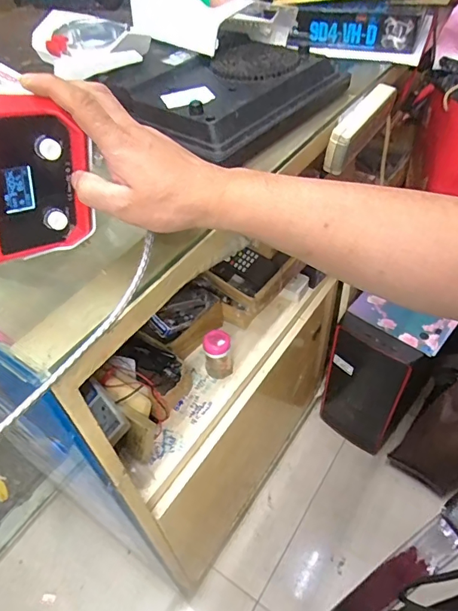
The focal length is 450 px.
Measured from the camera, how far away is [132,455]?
65.4cm

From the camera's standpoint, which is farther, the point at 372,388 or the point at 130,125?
the point at 372,388

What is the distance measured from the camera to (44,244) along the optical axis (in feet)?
1.342

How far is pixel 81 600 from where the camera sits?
1.003m

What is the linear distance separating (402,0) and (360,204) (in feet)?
2.011

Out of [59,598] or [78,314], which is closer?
[78,314]

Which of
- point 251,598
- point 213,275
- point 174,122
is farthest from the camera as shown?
point 251,598

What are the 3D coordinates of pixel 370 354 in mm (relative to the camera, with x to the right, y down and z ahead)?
(315, 110, 1001)

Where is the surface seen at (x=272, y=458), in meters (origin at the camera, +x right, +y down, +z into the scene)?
(0.112, 0.391, 1.144)

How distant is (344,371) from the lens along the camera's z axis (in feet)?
3.485

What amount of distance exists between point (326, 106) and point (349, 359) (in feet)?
1.930

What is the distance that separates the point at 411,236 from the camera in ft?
1.092

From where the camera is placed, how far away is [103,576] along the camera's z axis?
1.034 meters

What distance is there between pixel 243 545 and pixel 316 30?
3.661 ft

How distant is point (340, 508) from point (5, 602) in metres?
0.811

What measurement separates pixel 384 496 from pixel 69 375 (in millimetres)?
1030

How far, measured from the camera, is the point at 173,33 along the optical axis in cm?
71.8

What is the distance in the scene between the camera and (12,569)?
108.0 cm

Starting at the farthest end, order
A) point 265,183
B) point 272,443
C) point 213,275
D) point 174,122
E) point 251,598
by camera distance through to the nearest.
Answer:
1. point 272,443
2. point 251,598
3. point 213,275
4. point 174,122
5. point 265,183

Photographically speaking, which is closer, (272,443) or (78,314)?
(78,314)

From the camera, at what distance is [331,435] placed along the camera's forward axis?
126.1cm

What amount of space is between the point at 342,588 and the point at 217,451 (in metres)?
0.408

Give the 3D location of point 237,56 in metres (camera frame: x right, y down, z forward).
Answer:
(0.011, -0.353, 0.636)
